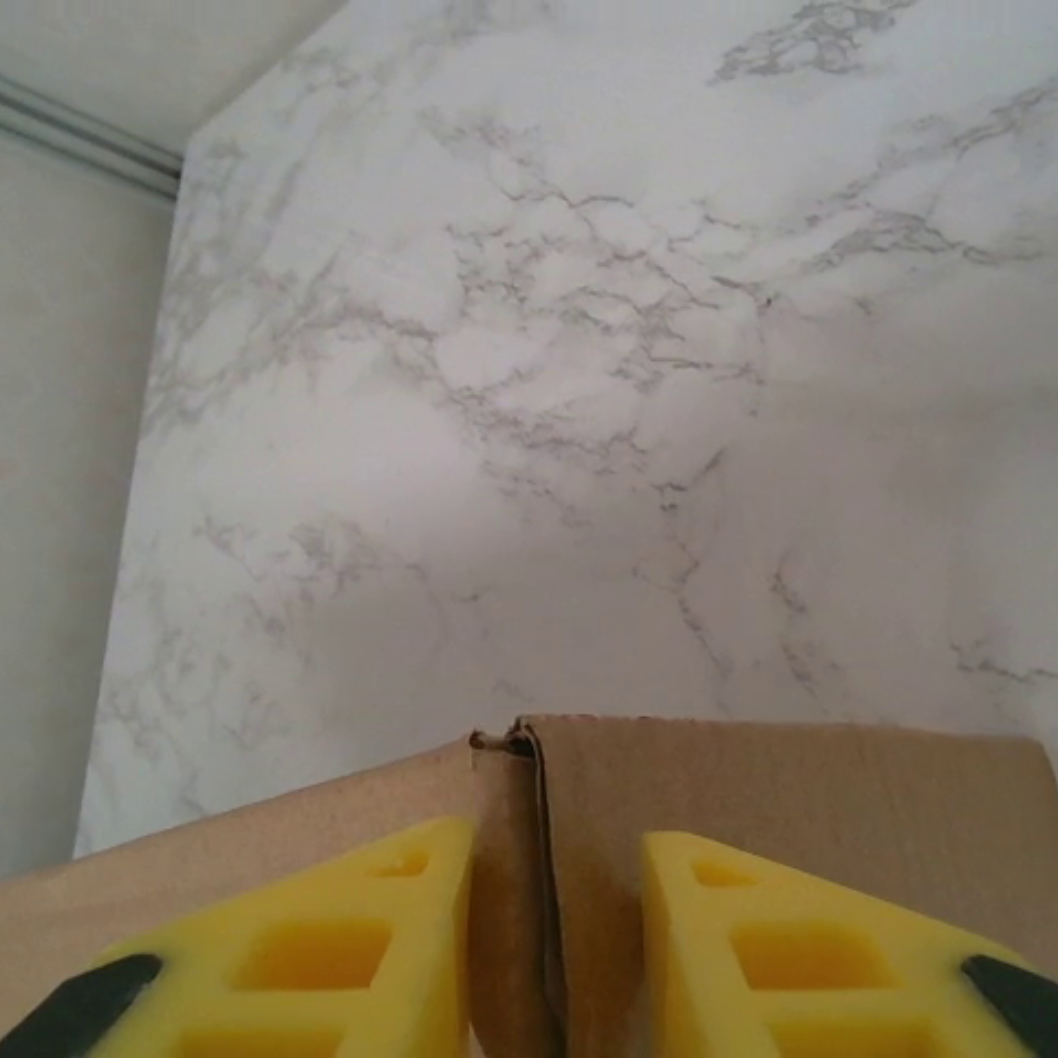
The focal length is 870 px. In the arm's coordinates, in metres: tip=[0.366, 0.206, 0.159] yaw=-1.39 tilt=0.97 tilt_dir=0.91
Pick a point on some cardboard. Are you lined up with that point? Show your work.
Cardboard: at (942, 825)
Going straight down, the gripper lands at: (567, 871)
Error right in the picture ≈ 0.004 m
Error up in the picture ≈ 0.000 m
Picture right, in the arm's axes = (cos(yaw), sin(yaw)) = (cos(-1.39), sin(-1.39)) = (0.180, -0.984)
Picture up, in the arm's axes = (-sin(yaw), cos(yaw)) = (0.984, 0.180)
Move = error right × picture right + error up × picture up = 0.004 × (0.180, -0.984) + 0.000 × (0.984, 0.180) = (0.001, -0.004) m
Target = tip + move = (0.366, 0.206) + (0.001, -0.004) = (0.367, 0.202) m
Length of the move = √(0.001² + (-0.004)²) = 0.004 m
Lined up (within 0.02 m)? 0.004 < 0.02, so yes
